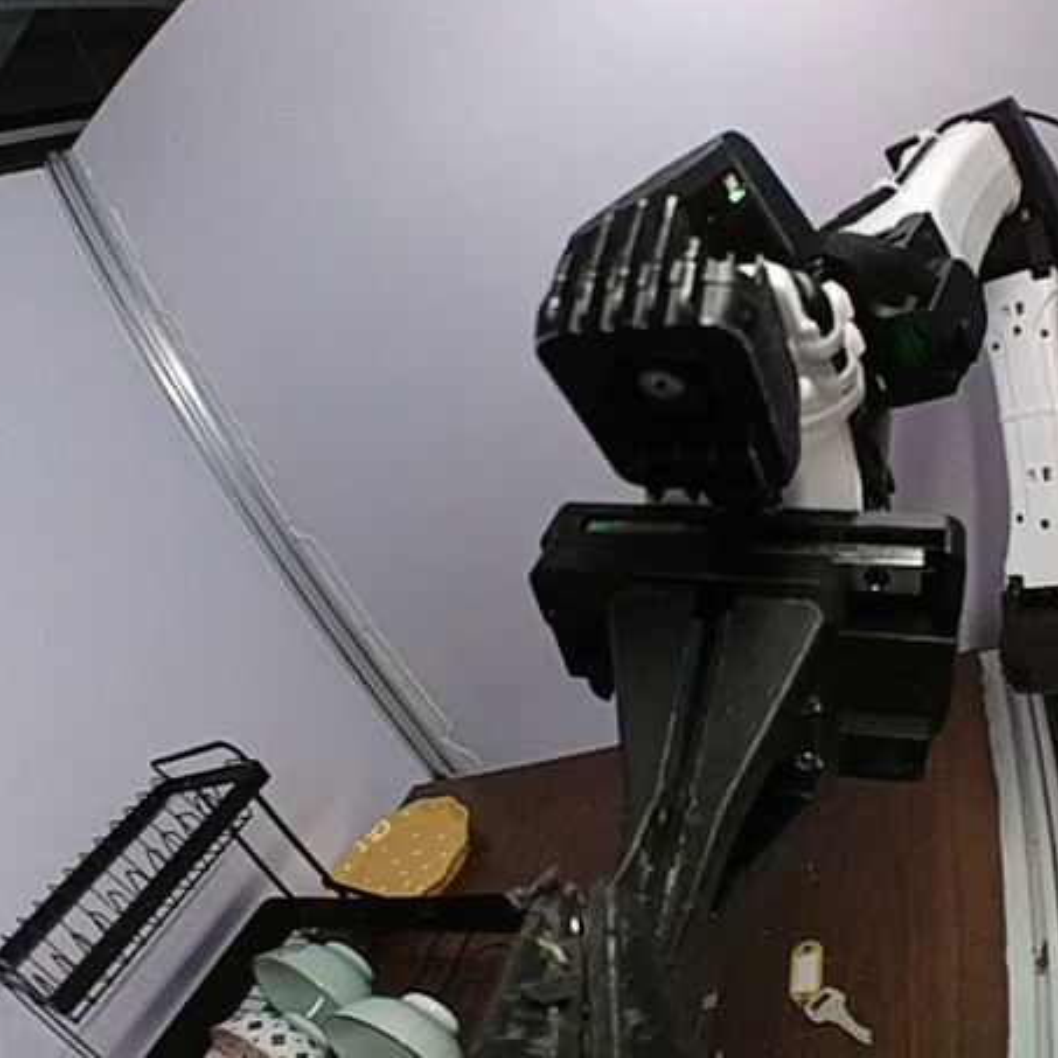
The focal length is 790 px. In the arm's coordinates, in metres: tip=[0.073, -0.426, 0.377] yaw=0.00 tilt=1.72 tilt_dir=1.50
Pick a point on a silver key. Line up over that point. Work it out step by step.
Silver key: pixel (830, 1005)
Going straight down, the gripper lands: below the picture
Gap right in the picture ~ -0.023 m
Gap up in the picture ~ 0.238 m
Picture right, in the arm's axes = (cos(yaw), sin(yaw)) = (cos(0.00), sin(0.00)) = (1.000, 0.000)
Picture up, in the arm's axes = (-sin(yaw), cos(yaw)) = (0.000, 1.000)
Move = gap right * picture right + gap up * picture up = -0.023 * (1.000, 0.000) + 0.238 * (0.000, 1.000) = (-0.023, 0.238) m
Goal = tip + move = (0.073, -0.426) + (-0.023, 0.238) = (0.050, -0.188) m
Length of the move = sqrt((-0.023)**2 + 0.238**2) = 0.239 m
Lined up to begin with (within 0.02 m)? 0.239 >= 0.02, so no
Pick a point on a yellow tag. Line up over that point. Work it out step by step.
Yellow tag: pixel (809, 963)
Going straight down, the gripper lands: below the picture
Gap right in the picture ~ -0.028 m
Gap up in the picture ~ 0.277 m
Picture right, in the arm's axes = (cos(yaw), sin(yaw)) = (cos(0.00), sin(0.00)) = (1.000, 0.000)
Picture up, in the arm's axes = (-sin(yaw), cos(yaw)) = (0.000, 1.000)
Move = gap right * picture right + gap up * picture up = -0.028 * (1.000, 0.000) + 0.277 * (0.000, 1.000) = (-0.028, 0.277) m
Goal = tip + move = (0.073, -0.426) + (-0.028, 0.277) = (0.045, -0.149) m
Length of the move = sqrt((-0.028)**2 + 0.277**2) = 0.278 m
Lined up to begin with (within 0.02 m)? 0.278 >= 0.02, so no
